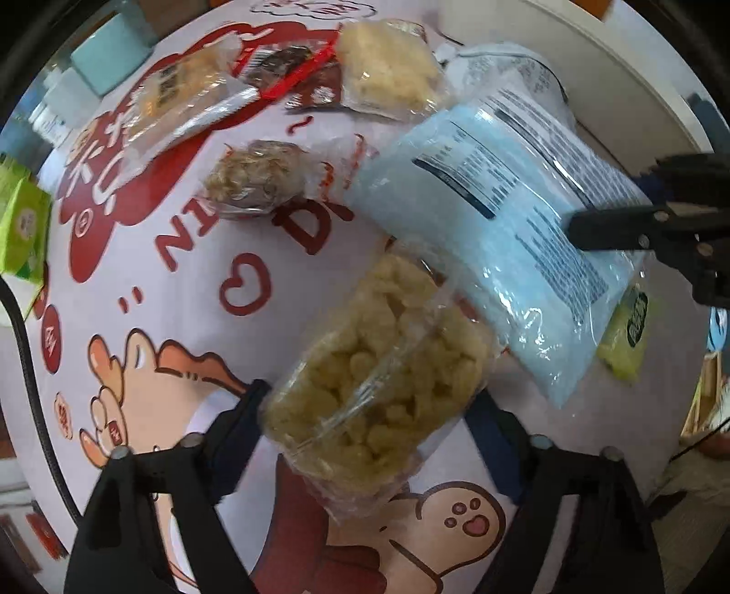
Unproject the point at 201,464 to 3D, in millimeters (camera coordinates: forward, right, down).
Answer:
(60, -45, 43)

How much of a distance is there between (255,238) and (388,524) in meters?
0.16

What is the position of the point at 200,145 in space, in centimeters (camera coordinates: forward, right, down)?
(14.3, -11.0, -11.2)

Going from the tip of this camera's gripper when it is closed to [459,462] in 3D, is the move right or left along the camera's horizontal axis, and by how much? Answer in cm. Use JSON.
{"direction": "right", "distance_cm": 4.5}

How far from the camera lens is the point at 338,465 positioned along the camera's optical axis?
0.279 feet

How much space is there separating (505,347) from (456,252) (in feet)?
0.15

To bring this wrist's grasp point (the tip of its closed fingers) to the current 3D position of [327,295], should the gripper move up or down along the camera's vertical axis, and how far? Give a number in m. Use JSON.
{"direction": "up", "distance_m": 0.041}

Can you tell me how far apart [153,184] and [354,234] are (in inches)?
5.90

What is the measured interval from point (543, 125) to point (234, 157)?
0.15 metres

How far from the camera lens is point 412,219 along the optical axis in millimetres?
112

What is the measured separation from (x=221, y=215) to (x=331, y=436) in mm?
116

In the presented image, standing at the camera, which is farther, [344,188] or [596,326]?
[344,188]

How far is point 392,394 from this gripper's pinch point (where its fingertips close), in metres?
0.04

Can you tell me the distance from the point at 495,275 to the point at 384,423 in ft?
0.23

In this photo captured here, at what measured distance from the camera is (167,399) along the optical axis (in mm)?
117

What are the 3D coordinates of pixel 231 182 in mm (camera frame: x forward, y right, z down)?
(106, -58, -56)

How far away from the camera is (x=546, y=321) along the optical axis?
101mm

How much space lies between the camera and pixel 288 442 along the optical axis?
86 mm

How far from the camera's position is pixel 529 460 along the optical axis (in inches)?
2.41

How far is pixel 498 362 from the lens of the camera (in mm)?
119

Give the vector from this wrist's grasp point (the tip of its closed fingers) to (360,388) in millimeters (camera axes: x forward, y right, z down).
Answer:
(-41, -1, -9)

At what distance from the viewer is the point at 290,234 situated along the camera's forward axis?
130 millimetres

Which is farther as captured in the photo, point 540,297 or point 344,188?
point 344,188

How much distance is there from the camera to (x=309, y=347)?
9.7cm
